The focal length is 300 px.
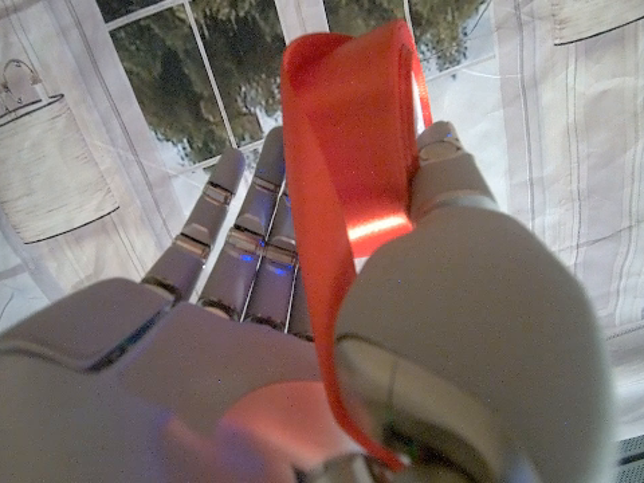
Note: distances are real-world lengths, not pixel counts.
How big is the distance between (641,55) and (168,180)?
0.489 m

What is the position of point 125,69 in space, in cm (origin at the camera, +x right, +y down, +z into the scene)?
(-18.7, -15.2, 27.1)

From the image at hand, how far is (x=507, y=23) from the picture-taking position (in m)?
0.311

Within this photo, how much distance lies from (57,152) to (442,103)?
39.3cm

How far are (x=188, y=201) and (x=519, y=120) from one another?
14.06 inches

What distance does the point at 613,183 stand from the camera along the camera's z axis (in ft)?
1.213

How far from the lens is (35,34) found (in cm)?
25.2

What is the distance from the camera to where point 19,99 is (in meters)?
0.262

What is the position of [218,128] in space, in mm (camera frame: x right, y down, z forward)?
(-107, -106, 297)

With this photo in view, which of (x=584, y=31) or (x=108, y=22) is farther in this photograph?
(x=584, y=31)

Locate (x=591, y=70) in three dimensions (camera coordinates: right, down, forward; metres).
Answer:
(0.265, -0.157, 0.333)

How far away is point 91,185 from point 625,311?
26.34 inches

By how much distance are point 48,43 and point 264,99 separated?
0.662 feet

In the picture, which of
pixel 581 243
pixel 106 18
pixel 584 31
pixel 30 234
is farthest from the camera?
pixel 581 243

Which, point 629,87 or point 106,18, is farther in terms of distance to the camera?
point 629,87

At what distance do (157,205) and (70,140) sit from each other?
0.325 feet

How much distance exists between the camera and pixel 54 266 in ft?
1.014

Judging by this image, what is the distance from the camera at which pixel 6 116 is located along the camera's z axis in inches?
10.38

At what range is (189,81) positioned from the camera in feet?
0.926

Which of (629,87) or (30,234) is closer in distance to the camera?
(30,234)

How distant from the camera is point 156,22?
0.265 metres

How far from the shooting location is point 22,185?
282mm

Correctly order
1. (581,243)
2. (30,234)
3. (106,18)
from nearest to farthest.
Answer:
(106,18)
(30,234)
(581,243)
